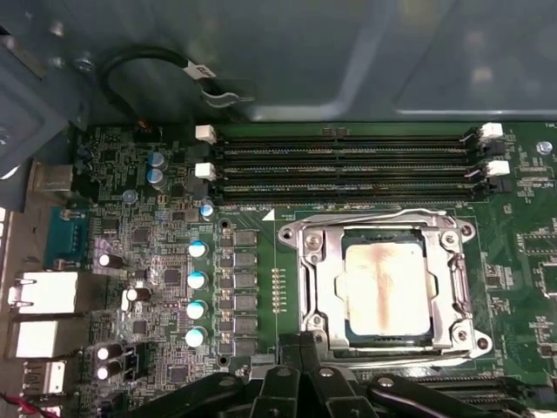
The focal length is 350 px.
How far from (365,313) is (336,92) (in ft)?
0.357

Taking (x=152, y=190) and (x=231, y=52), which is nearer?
(x=231, y=52)

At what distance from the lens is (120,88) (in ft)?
0.510

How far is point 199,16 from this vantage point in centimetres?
12.3

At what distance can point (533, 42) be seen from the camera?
0.446 ft

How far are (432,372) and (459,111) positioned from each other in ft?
0.446

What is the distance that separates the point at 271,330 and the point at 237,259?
1.49 inches

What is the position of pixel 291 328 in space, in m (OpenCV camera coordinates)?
(0.007, 0.056, 0.167)

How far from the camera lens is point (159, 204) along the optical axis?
0.180 metres

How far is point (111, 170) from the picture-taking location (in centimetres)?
18.3

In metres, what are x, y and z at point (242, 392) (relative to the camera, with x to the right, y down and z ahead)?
(-0.010, 0.054, 0.104)

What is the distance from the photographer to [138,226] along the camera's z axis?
177 millimetres

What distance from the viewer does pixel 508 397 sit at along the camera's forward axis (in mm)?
159

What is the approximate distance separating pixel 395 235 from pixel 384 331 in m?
0.047

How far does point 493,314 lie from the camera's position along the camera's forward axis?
0.562 ft

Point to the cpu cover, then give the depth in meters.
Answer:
(327,286), 0.166 meters

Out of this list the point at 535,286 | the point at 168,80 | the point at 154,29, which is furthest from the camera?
the point at 535,286

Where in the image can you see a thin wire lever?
[373,216]

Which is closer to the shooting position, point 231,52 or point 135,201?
point 231,52
